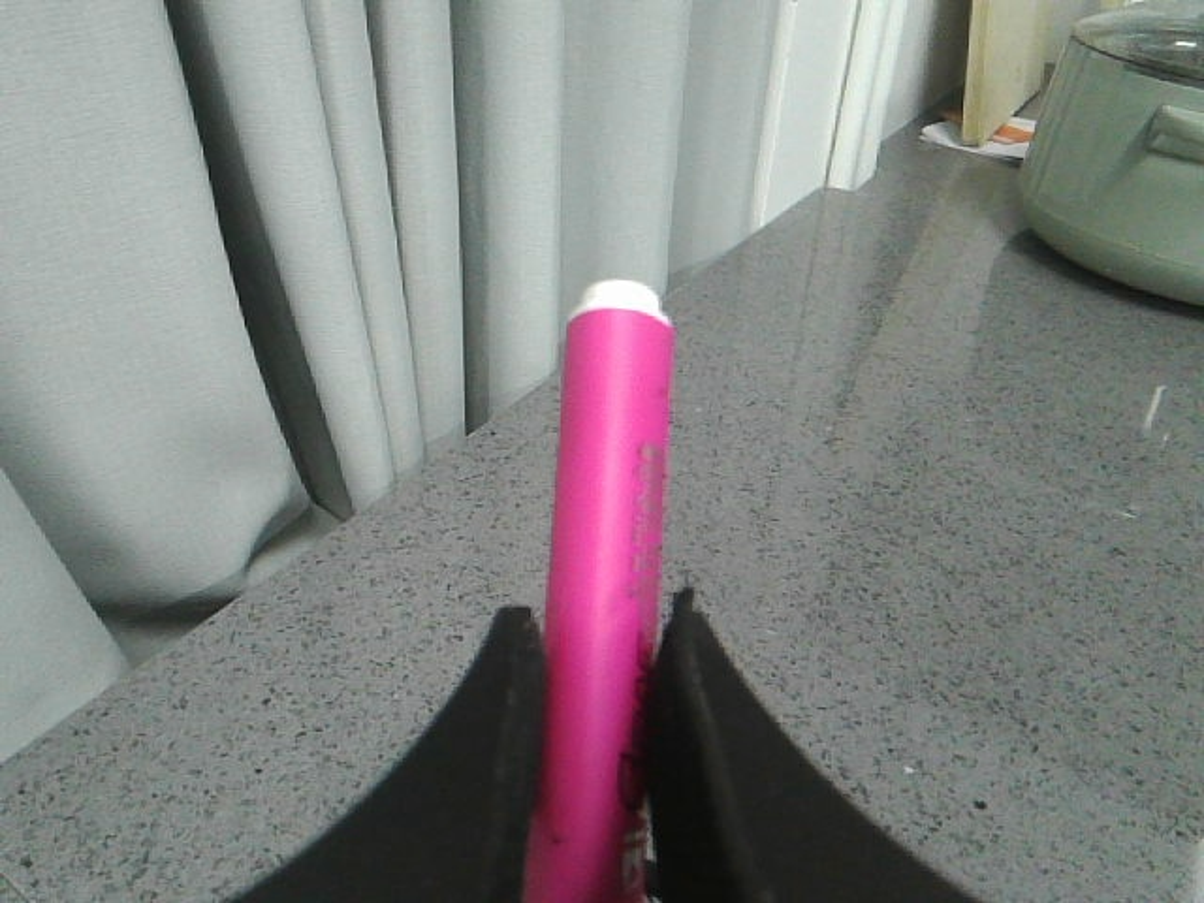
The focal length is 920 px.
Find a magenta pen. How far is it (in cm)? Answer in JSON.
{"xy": [606, 584], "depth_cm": 10.5}
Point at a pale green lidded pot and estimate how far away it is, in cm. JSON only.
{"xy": [1129, 151], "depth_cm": 54.4}
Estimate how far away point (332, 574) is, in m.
0.358
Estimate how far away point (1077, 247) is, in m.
0.597
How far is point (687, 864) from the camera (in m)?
0.082
